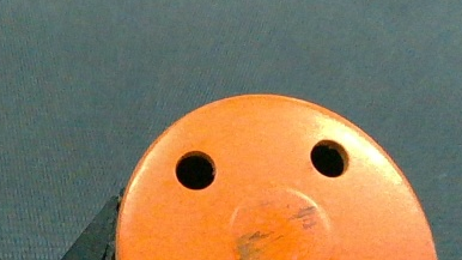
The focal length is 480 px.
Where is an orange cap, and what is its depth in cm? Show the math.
Location: (277, 251)
Edges: (117, 235), (431, 235)
Size in the image = 431 - 117 = 314 px
Physical size ≈ 4.7 cm
Distance = focal length × physical size / size in the image = 480 × 4.7 / 314 = 7.2 cm
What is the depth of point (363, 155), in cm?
7.7
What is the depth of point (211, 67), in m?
0.24
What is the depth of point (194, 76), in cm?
23.4
